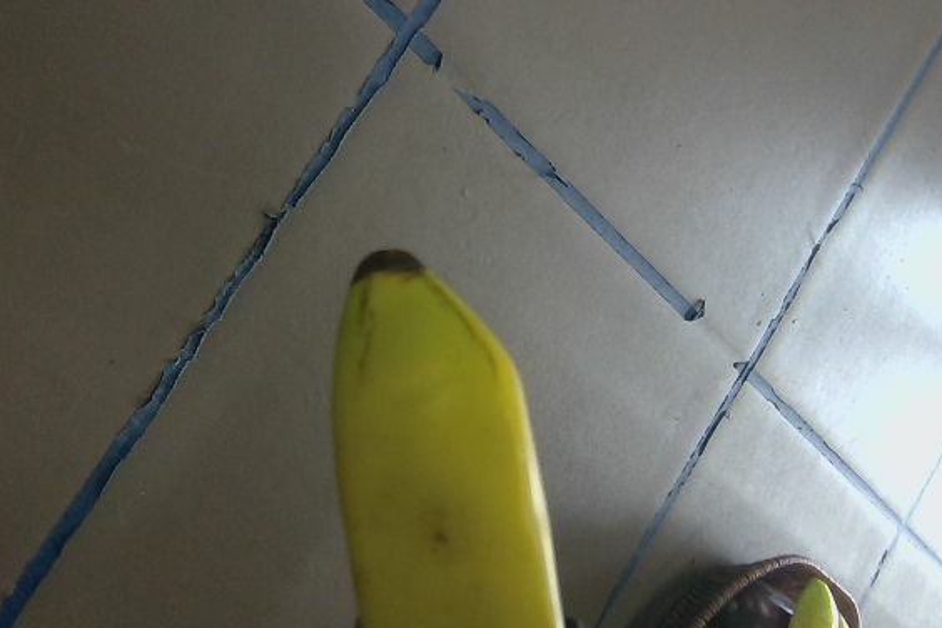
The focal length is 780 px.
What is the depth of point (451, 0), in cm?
38.6
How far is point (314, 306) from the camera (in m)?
0.385
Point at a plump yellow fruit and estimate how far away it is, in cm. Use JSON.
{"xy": [441, 495], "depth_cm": 12.3}
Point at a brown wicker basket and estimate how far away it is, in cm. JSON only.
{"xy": [683, 608], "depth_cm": 58.9}
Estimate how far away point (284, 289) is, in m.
0.375
